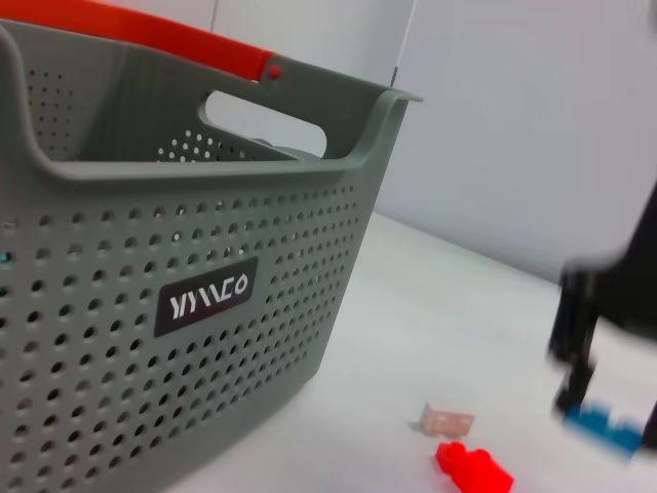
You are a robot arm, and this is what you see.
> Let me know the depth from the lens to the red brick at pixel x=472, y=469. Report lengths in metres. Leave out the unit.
0.345
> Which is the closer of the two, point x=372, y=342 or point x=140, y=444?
point x=140, y=444
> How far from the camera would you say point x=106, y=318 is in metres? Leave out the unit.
0.211
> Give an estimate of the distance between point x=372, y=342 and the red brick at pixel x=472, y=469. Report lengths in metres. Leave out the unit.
0.169
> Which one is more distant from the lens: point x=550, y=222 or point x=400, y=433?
point x=550, y=222
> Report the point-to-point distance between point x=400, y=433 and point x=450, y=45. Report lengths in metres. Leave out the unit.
0.603
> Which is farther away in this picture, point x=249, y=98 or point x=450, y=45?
point x=450, y=45
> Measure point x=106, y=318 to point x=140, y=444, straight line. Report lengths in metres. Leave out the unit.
0.068
